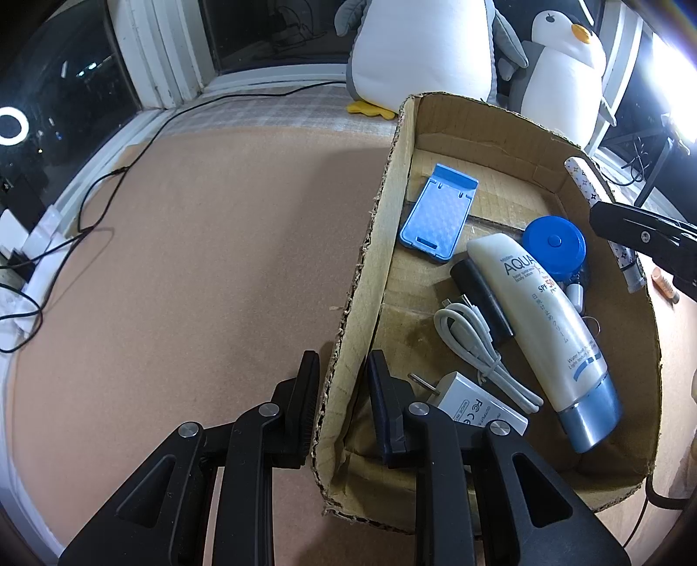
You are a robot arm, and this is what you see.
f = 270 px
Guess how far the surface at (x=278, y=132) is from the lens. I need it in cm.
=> Roughly 24.6 centimetres from the viewpoint.
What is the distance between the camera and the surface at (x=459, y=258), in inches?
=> It's about 6.2 inches away.
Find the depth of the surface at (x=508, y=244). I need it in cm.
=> Close to 14.2 centimetres.
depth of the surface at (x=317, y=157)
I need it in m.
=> Roughly 0.217 metres.
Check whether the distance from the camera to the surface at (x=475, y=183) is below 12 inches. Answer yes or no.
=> yes
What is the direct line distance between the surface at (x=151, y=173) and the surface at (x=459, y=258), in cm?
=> About 33.0 centimetres apart.
